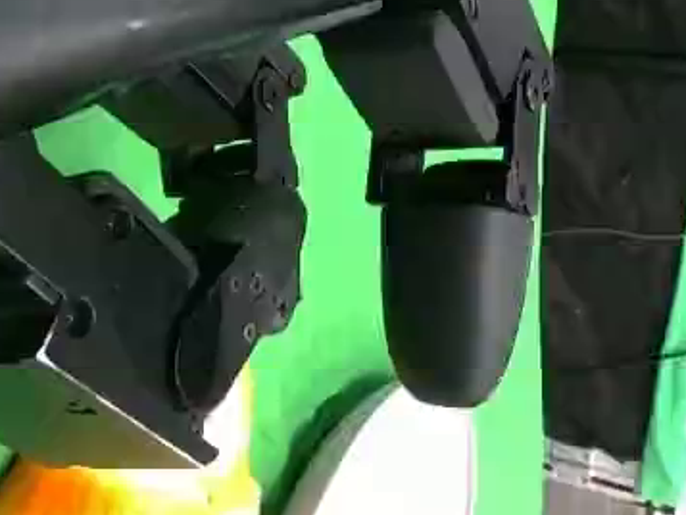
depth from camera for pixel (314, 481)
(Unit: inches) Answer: About 11.6 inches.
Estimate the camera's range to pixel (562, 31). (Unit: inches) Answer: About 36.0 inches.
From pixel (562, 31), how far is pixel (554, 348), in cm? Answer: About 46.5 centimetres.
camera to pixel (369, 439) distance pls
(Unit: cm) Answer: About 35.2 centimetres.
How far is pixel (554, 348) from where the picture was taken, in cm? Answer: About 110.5 centimetres.
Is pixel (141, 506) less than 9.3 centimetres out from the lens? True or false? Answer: False.
